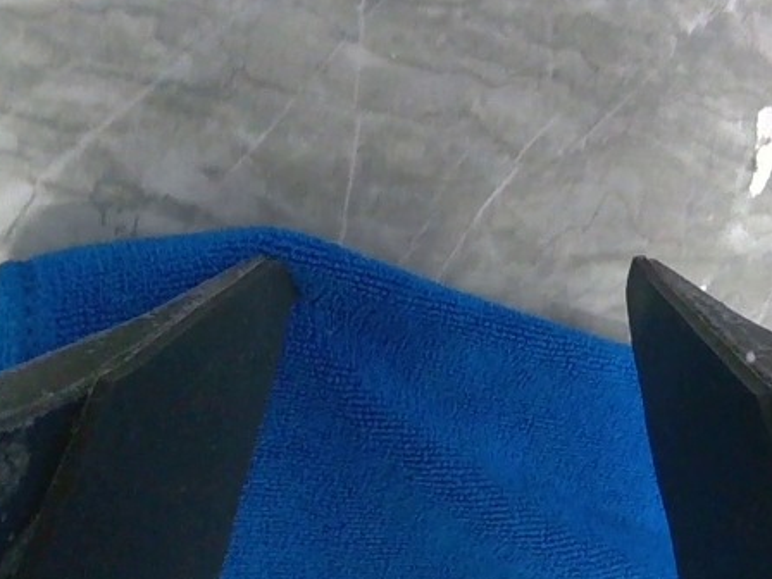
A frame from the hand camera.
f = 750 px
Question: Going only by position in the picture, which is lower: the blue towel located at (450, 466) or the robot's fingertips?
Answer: The blue towel located at (450, 466).

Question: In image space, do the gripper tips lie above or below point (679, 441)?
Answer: Above.

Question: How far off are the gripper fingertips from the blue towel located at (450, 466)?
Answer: 53 mm.

